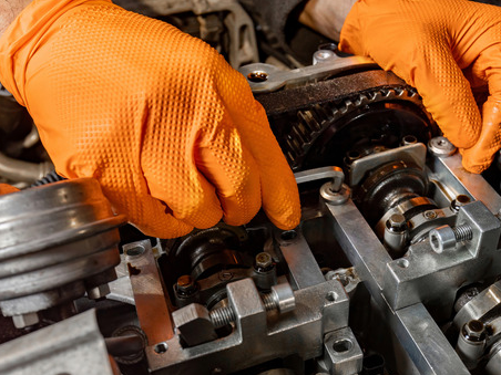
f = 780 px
Input: How much distance separates the camera from the point at (x=448, y=114), in cm?
Output: 42 centimetres
Input: How far is it from the hex bolt @ (x=268, y=300) over to the orange nitrile glove @ (x=145, y=114), in cm?
Output: 10 centimetres
Input: Is the hex bolt @ (x=268, y=300) nearer than 70 centimetres to the camera or not?
Output: Yes
Input: depth from camera for the orange nitrile glove @ (x=145, y=114)
Answer in cm.
Output: 36 centimetres
Input: If you measured from the camera, would the point at (x=288, y=85) or the point at (x=241, y=186) be closer?
Output: The point at (x=241, y=186)
Input: the point at (x=369, y=267) further than 20 centimetres from cam
Output: Yes
